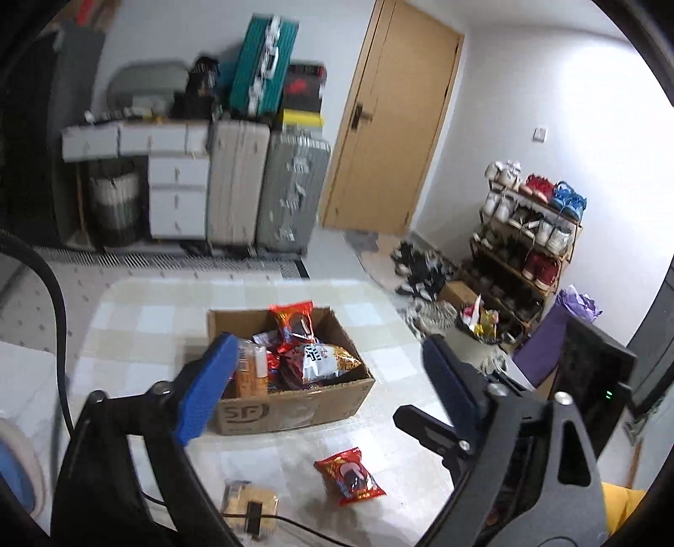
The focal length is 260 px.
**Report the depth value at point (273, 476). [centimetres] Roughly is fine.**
31 cm

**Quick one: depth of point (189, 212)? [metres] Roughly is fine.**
1.66 m

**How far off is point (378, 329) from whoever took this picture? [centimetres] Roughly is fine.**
69 cm

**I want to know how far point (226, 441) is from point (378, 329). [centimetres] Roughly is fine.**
48 cm

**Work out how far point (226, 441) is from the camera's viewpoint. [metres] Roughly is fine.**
0.34 m

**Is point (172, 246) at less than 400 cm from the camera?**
Yep

